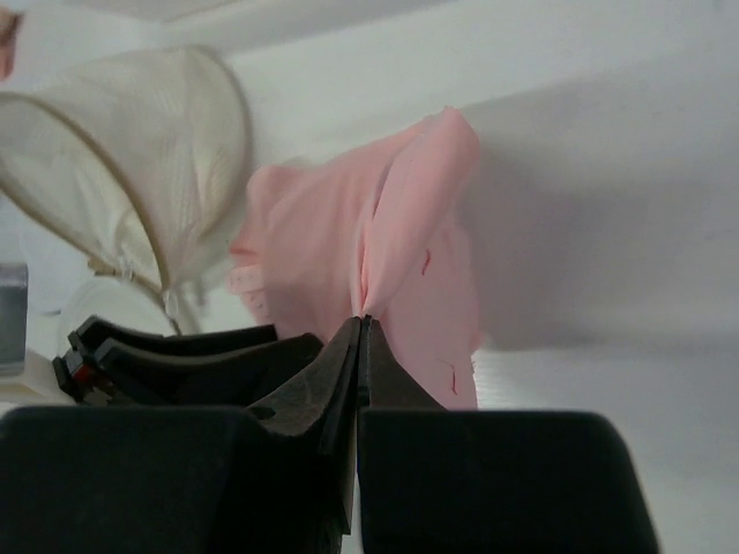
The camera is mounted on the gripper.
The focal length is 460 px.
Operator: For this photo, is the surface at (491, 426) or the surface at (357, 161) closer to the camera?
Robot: The surface at (491, 426)
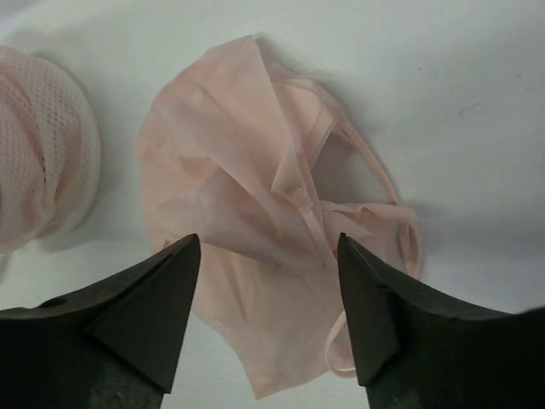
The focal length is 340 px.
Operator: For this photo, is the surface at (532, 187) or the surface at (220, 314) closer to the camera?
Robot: The surface at (532, 187)
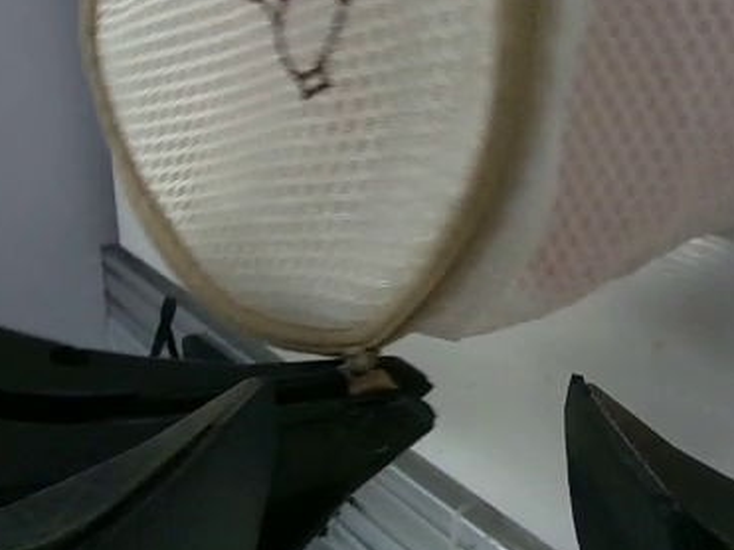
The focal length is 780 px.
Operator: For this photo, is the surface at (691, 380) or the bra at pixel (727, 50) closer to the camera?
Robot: The bra at pixel (727, 50)
